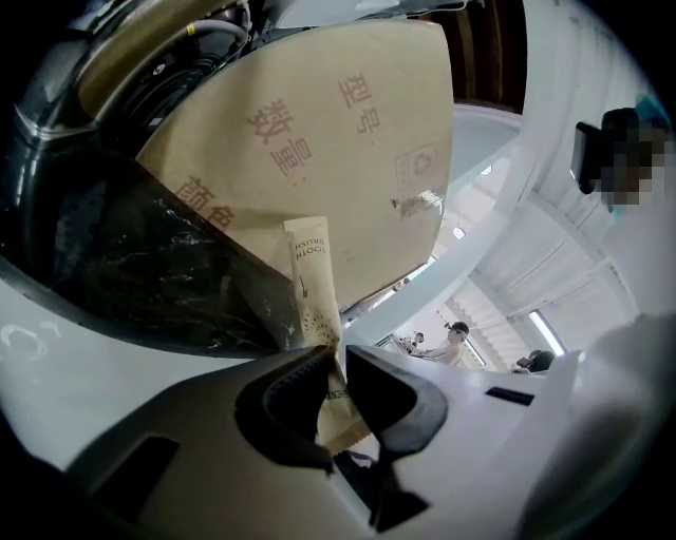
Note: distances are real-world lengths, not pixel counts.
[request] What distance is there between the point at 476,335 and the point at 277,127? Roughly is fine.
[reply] Around 512 cm.
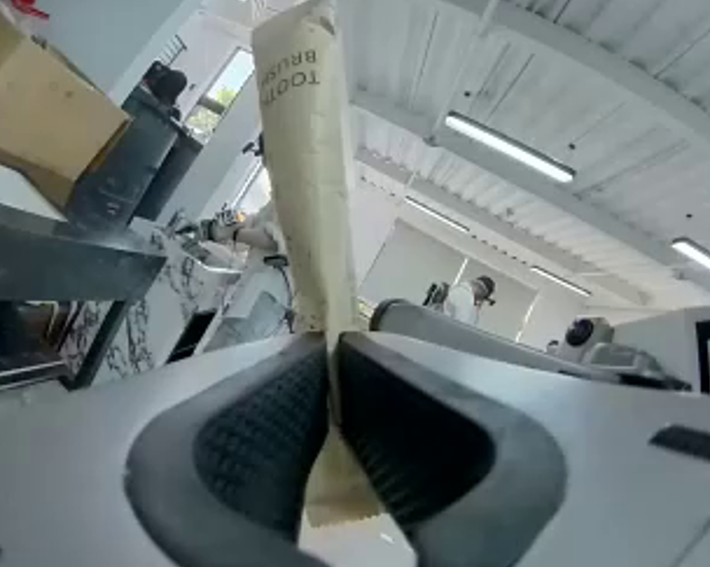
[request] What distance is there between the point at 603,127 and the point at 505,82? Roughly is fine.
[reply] Around 83 cm.
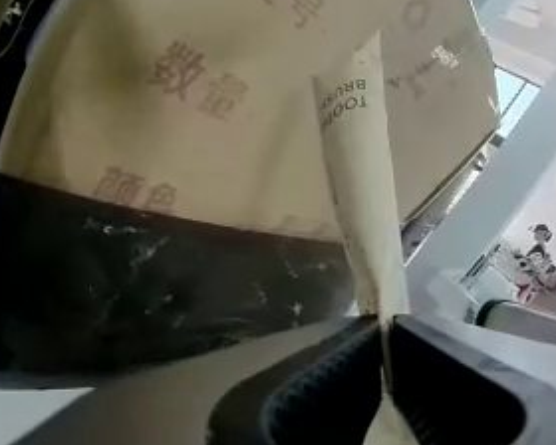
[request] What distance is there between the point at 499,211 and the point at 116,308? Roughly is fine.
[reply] Around 135 cm.
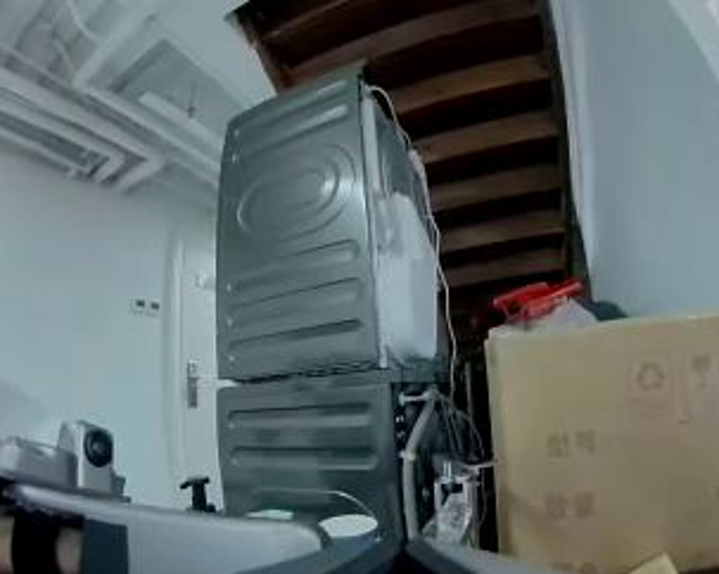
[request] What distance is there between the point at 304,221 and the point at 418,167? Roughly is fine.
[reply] Around 59 cm.
